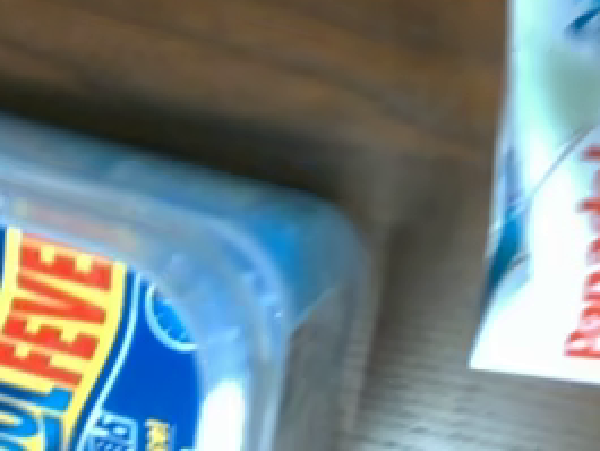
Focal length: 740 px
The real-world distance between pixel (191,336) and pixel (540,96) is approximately 9.9 cm.
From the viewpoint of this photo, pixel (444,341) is 19.6 cm away.
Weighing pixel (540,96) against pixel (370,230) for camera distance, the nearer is pixel (540,96).
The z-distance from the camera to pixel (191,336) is 18.4 cm.
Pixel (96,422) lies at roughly 20.0 cm from the camera.
